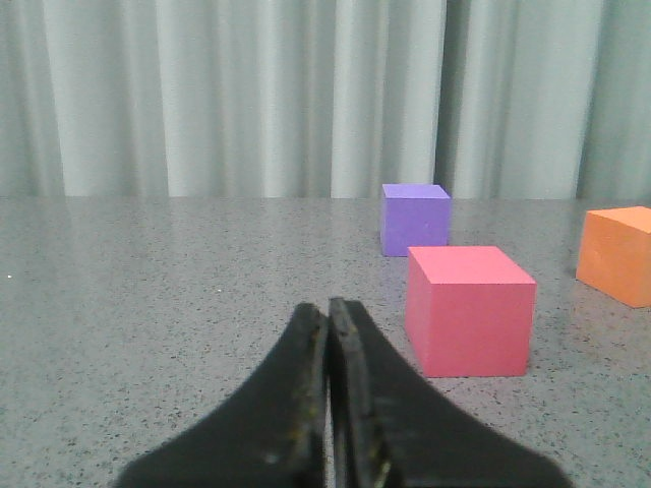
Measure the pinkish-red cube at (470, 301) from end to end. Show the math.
Actual span ≈ 8.1 cm
Opposite edges: (470, 247), (470, 375)
Span in pixels = 375 - 247 = 128 px
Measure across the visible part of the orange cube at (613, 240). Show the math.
Actual span ≈ 7.3 cm
Opposite edges: (613, 208), (613, 297)
Span in pixels = 297 - 208 = 89 px
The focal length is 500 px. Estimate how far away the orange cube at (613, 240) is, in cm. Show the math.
Distance from the camera = focal length × actual span / span in pixels = 500 × 7.3 / 89 = 41.0 cm
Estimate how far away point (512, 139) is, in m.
0.724
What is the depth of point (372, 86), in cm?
68.2
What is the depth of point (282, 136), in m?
0.688
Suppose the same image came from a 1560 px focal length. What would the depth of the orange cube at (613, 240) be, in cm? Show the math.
Distance from the camera = focal length × actual span / span in pixels = 1560 × 7.3 / 89 = 128.0 cm
